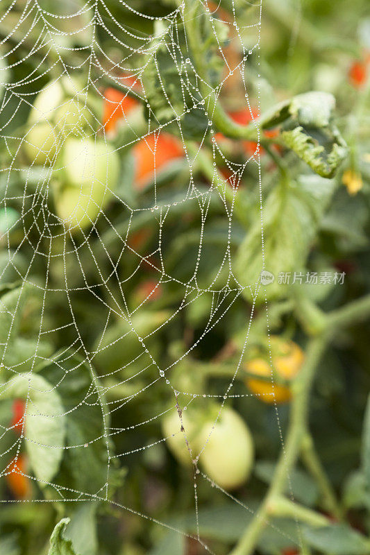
Quick question, how long is the tomato cluster at x=212, y=443? In millimeters, please. Answer in a sentence. Answer: Judging from the image, the tomato cluster at x=212, y=443 is about 65 millimeters long.
Between the orange tomato at x=282, y=367 and the yellow tomato at x=85, y=181, what's the distance? In millimeters, please. Answer in a sentence. Answer: As the crow flies, the orange tomato at x=282, y=367 to the yellow tomato at x=85, y=181 is 190 millimeters.
Of the yellow tomato at x=85, y=181 and the serrated green leaf at x=80, y=422, name the bigger one. Answer in a sentence. Answer: Looking at the yellow tomato at x=85, y=181 and the serrated green leaf at x=80, y=422, the one that is larger in reality is the serrated green leaf.
